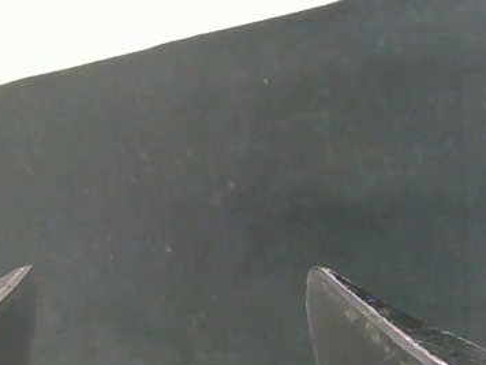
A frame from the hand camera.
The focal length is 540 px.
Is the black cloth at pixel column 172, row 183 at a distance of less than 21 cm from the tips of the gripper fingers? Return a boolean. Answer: True
